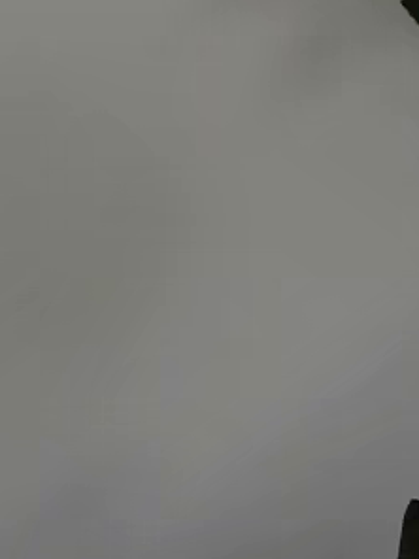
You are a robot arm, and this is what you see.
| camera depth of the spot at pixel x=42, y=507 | 19.5 centimeters |
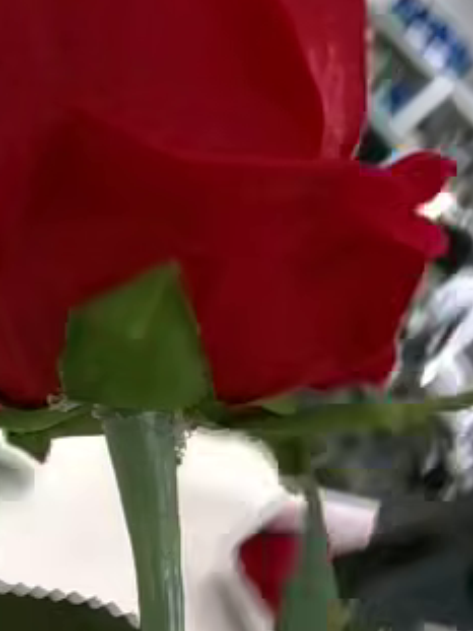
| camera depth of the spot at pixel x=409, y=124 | 609.5 centimeters |
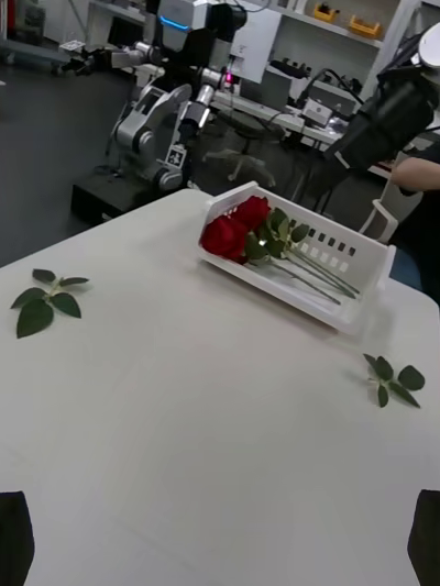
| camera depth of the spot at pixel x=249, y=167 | 383.7 centimeters |
